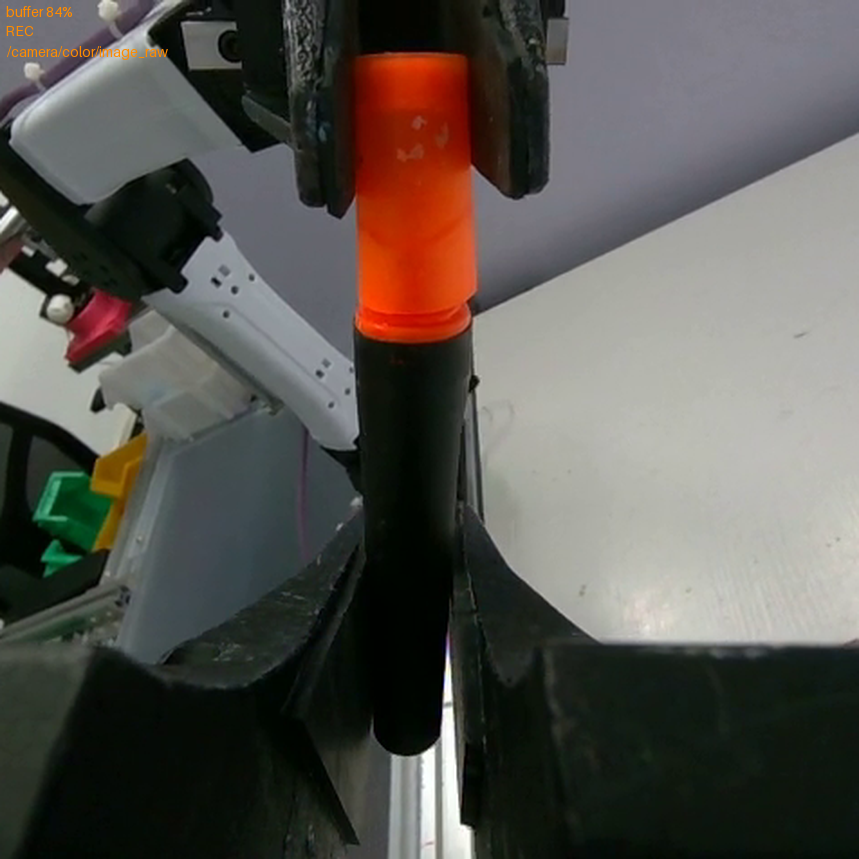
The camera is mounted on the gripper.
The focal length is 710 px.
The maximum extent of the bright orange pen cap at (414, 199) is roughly 32 millimetres.
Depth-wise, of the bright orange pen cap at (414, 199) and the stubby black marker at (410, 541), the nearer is the bright orange pen cap.
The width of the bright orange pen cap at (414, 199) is 14 millimetres.
